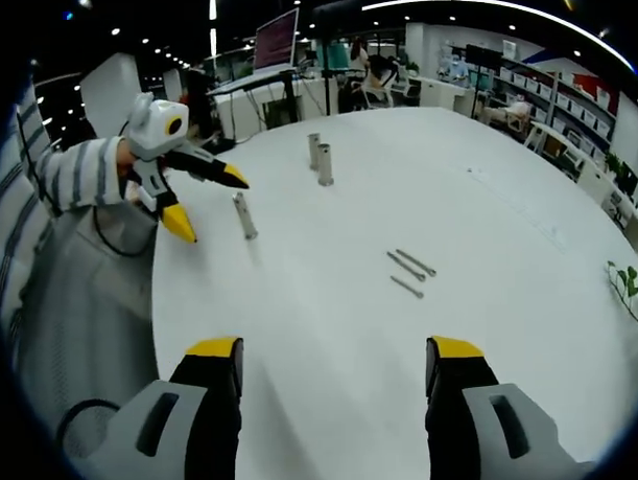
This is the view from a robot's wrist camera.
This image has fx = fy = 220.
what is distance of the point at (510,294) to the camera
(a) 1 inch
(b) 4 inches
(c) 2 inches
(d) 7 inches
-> d
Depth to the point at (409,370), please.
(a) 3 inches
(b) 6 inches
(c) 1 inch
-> b
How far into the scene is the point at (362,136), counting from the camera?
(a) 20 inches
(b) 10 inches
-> a
